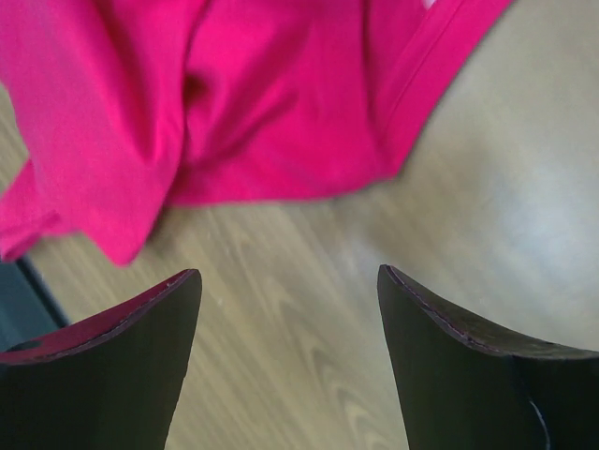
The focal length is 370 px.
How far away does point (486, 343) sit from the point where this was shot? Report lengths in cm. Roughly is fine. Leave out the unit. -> 7
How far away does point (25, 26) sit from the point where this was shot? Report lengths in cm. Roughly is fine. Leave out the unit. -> 20
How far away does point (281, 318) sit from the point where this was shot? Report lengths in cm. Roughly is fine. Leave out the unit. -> 23
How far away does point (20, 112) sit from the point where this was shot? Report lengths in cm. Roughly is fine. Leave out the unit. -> 23
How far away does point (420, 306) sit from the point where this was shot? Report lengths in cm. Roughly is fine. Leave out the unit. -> 10
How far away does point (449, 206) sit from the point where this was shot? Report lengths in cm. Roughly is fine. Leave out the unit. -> 18
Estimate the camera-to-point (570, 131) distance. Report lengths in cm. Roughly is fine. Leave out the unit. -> 16
